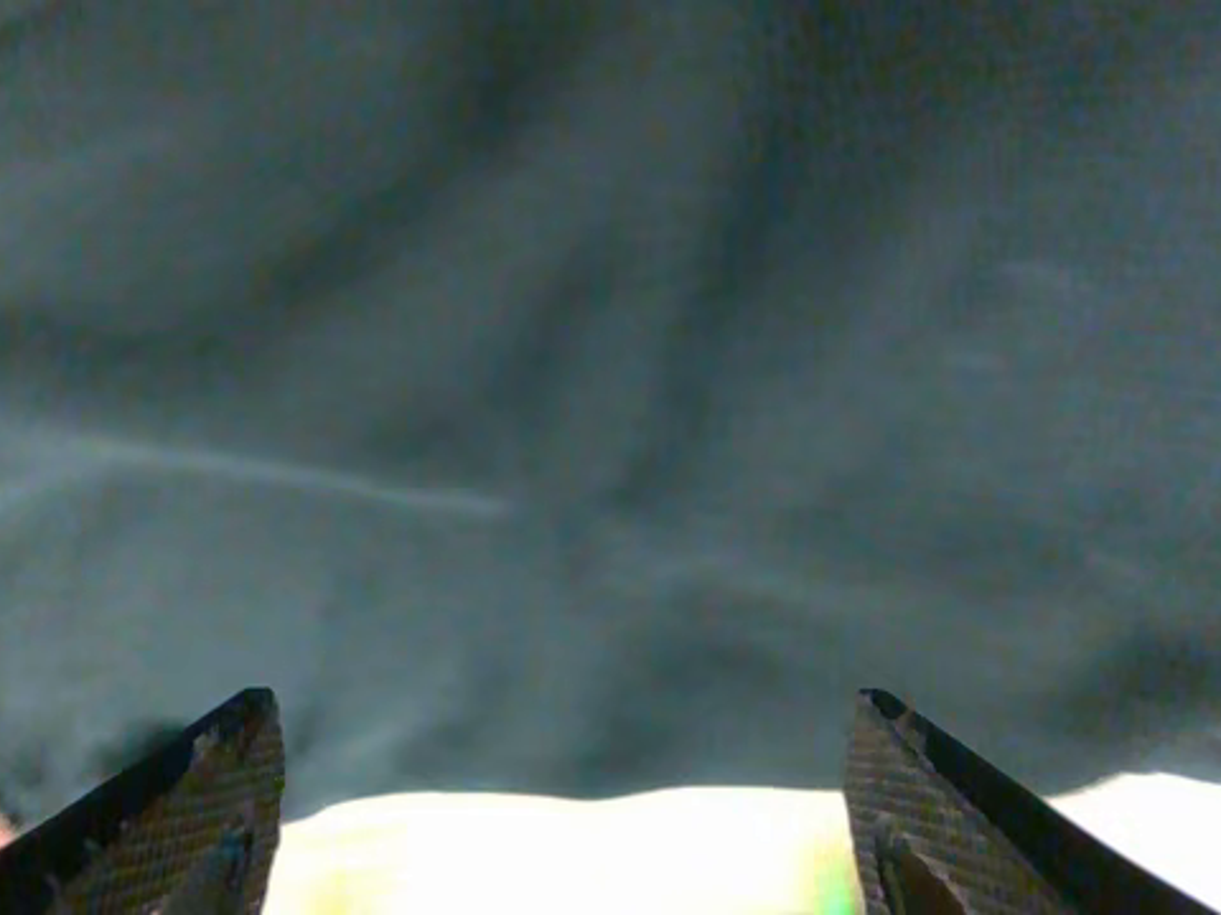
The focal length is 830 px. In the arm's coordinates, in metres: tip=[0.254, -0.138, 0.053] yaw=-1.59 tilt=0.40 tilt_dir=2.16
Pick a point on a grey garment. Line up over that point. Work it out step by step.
Grey garment: pixel (560, 379)
Going straight down, the gripper lands at: (690, 432)
Error right in the image ≈ -0.024 m
Error up in the image ≈ 0.006 m
Image right, in the arm's axes = (cos(yaw), sin(yaw)) = (cos(-1.59), sin(-1.59)) = (-0.019, -1.000)
Image up, in the arm's axes = (-sin(yaw), cos(yaw)) = (1.000, -0.019)
Move = error right × image right + error up × image up = -0.024 × (-0.019, -1.000) + 0.006 × (1.000, -0.019) = (0.006, 0.024) m
Goal = tip + move = (0.254, -0.138) + (0.006, 0.024) = (0.260, -0.114) m
Distance to move = √(0.006² + 0.024²) = 0.025 m
Lined up before the move (within 0.02 m)? 0.025 ≥ 0.02, so no
